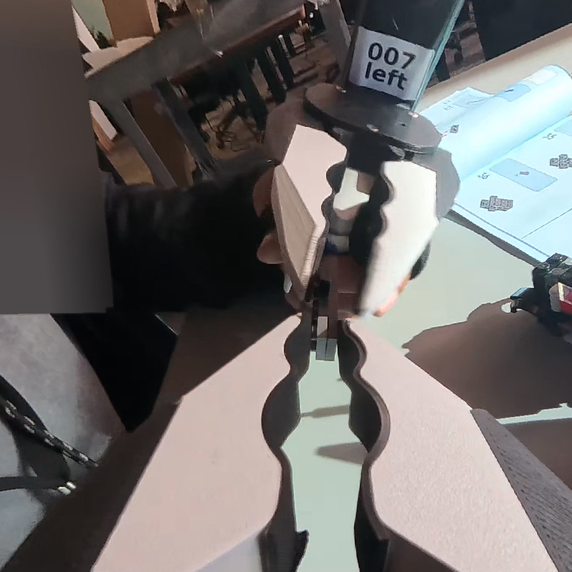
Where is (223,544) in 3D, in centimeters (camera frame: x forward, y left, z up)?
(6.3, 0.9, -3.9)

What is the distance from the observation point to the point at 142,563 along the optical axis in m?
0.062

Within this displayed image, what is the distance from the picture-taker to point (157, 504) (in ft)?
0.234

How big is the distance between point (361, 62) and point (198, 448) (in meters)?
0.232

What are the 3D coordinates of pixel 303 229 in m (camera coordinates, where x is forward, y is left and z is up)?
(0.169, -0.007, 0.018)

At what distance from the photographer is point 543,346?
21.3 cm

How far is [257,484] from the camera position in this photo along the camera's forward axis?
0.074 metres

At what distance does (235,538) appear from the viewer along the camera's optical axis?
0.211 feet

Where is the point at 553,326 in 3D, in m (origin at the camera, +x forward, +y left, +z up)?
(0.202, -0.125, -0.020)

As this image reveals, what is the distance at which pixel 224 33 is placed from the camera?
1708 mm

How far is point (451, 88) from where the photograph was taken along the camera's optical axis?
0.535m

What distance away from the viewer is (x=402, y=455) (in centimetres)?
7.9

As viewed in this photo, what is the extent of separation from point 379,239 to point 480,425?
0.321 ft

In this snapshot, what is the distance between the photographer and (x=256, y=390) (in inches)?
3.87
